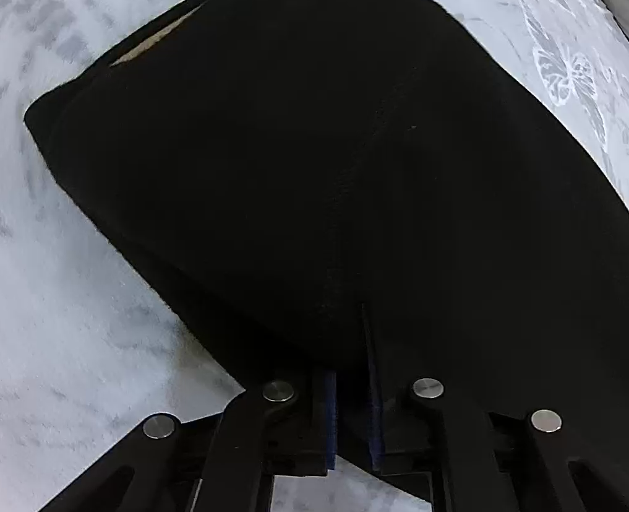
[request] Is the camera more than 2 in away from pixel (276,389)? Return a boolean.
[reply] true
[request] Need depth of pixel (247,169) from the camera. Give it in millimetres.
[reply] Estimated at 114 mm.
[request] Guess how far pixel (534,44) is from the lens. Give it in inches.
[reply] Maybe 9.6 in.
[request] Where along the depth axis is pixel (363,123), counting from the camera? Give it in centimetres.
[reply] About 13.5 cm.
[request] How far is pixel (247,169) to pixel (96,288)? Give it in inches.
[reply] Straight line: 2.3 in.
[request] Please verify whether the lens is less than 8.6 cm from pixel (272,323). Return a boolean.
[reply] false
